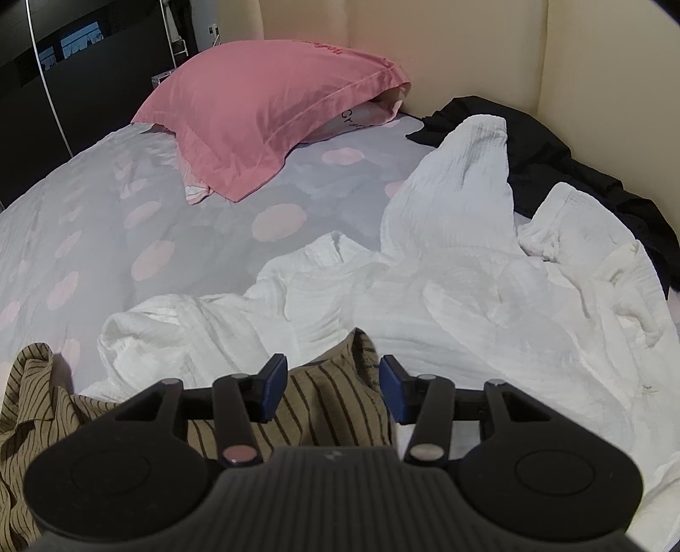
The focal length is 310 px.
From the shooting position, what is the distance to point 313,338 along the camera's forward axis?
218mm

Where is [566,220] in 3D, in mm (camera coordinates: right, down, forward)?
(257, -72, 276)

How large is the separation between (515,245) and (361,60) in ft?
1.436

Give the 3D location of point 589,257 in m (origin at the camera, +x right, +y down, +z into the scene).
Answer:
(0.256, -0.028, 0.241)

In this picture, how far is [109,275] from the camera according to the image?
337 millimetres

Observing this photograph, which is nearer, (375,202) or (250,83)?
(375,202)

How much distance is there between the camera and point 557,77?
28.6 centimetres

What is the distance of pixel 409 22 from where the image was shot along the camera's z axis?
1.343 feet

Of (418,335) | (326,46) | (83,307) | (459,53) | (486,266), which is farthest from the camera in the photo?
(326,46)

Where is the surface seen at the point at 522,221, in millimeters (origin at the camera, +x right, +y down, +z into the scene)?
(224, -75, 323)

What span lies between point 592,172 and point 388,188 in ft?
0.953

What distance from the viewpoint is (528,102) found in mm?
350

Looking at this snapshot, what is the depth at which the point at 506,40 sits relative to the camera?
30.6 cm

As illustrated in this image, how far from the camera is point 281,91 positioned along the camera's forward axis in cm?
43.9

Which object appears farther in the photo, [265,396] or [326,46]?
[326,46]

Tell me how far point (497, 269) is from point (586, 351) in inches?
3.84

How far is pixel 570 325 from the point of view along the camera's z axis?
19.2cm

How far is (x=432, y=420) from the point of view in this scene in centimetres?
7.1

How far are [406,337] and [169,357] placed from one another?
0.174 m

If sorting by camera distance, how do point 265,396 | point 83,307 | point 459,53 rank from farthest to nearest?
1. point 459,53
2. point 83,307
3. point 265,396

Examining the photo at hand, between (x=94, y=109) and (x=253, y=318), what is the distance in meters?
1.876

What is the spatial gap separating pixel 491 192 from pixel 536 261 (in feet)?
0.490
